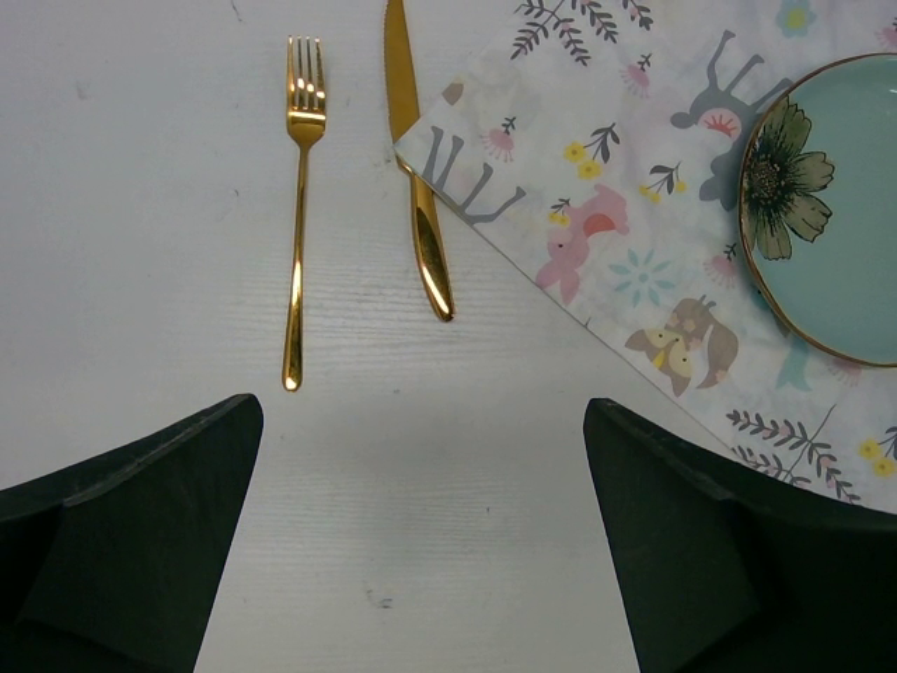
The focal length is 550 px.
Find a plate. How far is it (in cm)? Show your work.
Pixel: (817, 204)
Edge pixels: (817, 70), (817, 347)
Size in pixels = 347 - 70 = 277 px
True size: about 17.3 cm
Distance = focal length * true size / size in pixels = 550 * 17.3 / 277 = 34.4 cm
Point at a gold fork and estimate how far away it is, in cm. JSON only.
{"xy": [306, 98], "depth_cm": 33.6}
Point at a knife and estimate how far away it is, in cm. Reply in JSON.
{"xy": [400, 66], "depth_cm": 34.1}
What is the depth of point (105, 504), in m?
0.082
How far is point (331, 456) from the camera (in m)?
0.334
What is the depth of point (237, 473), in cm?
13.4
